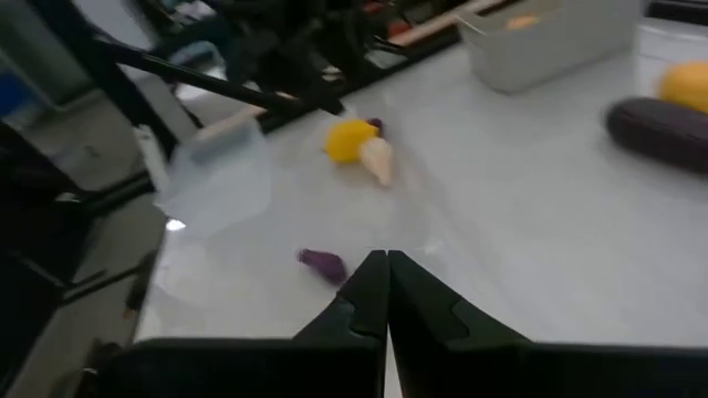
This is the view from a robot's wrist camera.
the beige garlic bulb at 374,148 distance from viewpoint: 40.7 cm.
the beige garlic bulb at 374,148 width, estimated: 3.5 cm.
